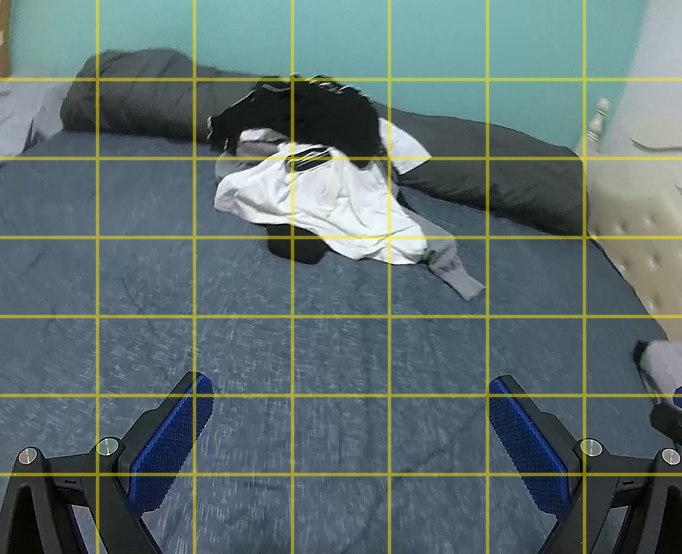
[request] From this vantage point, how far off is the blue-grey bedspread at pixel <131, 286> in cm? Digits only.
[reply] 42.0
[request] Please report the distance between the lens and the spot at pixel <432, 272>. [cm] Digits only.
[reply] 64.9
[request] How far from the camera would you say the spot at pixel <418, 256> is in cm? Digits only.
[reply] 65.2
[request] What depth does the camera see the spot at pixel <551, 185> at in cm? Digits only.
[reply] 89.0
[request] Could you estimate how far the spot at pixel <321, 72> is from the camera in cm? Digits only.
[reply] 99.8
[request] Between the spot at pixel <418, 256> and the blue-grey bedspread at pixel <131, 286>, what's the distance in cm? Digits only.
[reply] 51.7
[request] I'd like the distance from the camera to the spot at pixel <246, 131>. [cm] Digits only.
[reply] 71.7
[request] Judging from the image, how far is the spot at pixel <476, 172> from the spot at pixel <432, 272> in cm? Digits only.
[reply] 44.6
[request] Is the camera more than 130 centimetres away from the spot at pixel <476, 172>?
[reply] no
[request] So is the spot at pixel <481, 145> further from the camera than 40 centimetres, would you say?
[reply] yes
